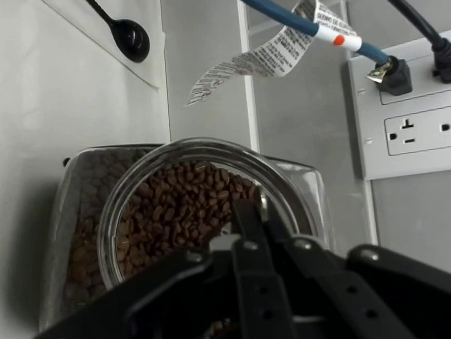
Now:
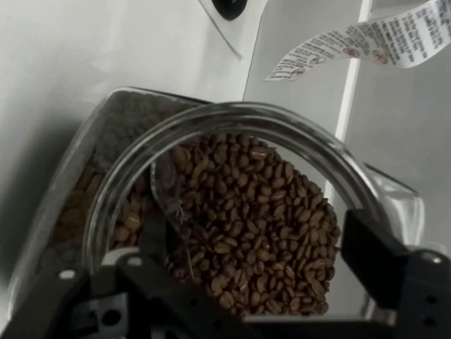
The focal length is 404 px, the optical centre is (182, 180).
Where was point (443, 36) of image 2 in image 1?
[298, 50]
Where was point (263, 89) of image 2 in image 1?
[184, 113]
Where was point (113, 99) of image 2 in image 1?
[82, 159]
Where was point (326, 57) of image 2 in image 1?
[224, 79]
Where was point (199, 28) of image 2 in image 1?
[117, 77]
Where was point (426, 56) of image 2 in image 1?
[291, 65]
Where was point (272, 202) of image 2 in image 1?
[219, 201]
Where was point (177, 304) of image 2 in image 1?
on the gripper
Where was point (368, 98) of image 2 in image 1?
[265, 98]
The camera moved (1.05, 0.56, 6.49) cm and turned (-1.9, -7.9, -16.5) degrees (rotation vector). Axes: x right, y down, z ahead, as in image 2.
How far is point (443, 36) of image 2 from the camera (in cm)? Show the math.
Same point in image 1: (298, 50)
Lens distortion: small
With the camera's turn undone = (298, 50) rotated by (1.9, 7.9, 16.5) degrees = (399, 77)
Shift in x = 399 - 443 = -44 px
Pixels from centre = 399 - 182 = 217 px
Depth = (focal length * move right - pixels from centre * move ahead) / shift = (404 * 1.05 - 217 * 6.49) / (-44) = (424.2 - 1408.33) / (-44) = -984.13 / (-44) = 22.4 cm
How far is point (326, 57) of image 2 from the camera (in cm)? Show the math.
Same point in image 1: (224, 79)
Lens distortion: small
With the camera's turn undone = (224, 79) rotated by (1.9, 7.9, 16.5) degrees = (312, 87)
Shift in y = 87 - 57 = 30 px
Pixels from centre = 87 - 180 = -93 px
Depth = (focal length * move down - pixels from centre * move ahead) / shift = (404 * 0.56 - (-93) * 6.49) / 30 = (226.24 - (-603.57)) / 30 = 829.81 / 30 = 27.7 cm
